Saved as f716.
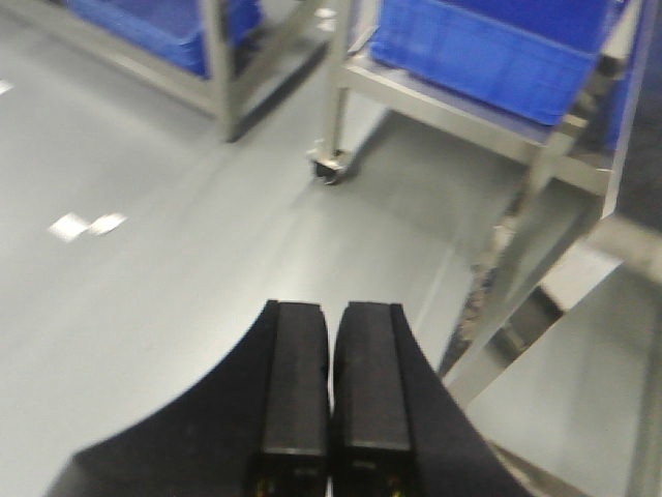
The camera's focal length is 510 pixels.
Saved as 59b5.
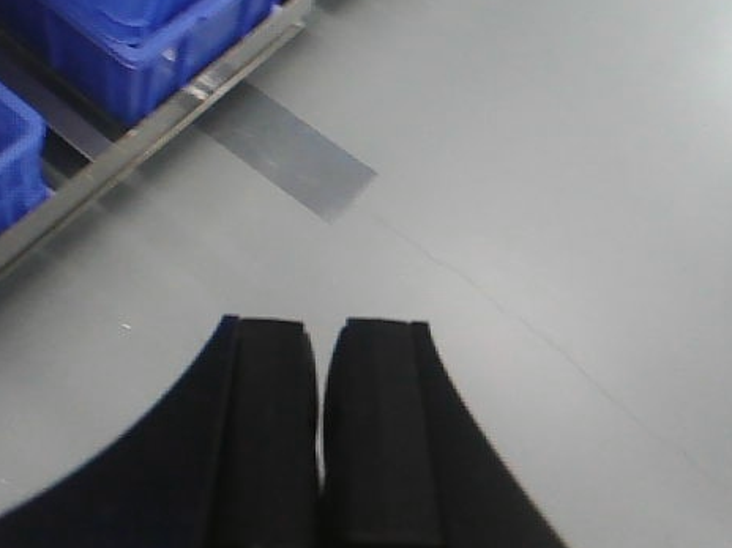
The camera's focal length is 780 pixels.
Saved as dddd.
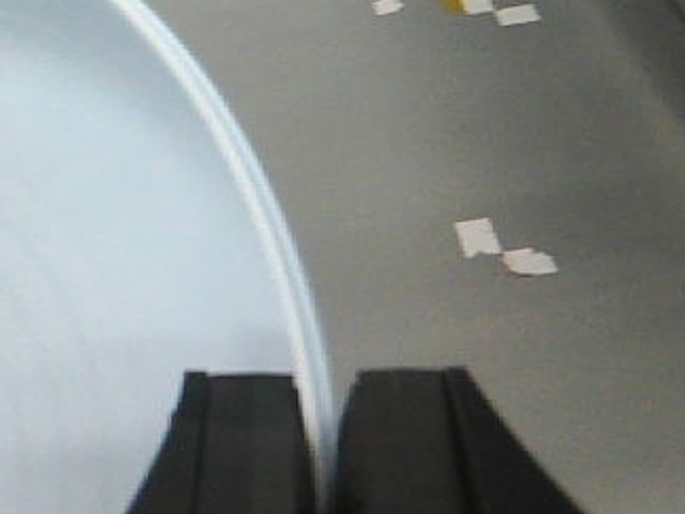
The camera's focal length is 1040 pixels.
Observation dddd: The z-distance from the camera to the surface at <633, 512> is 125 centimetres.
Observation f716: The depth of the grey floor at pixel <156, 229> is 113 centimetres.
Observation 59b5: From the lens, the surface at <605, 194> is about 139 centimetres away.
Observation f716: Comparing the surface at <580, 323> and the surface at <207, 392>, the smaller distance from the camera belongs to the surface at <207, 392>.
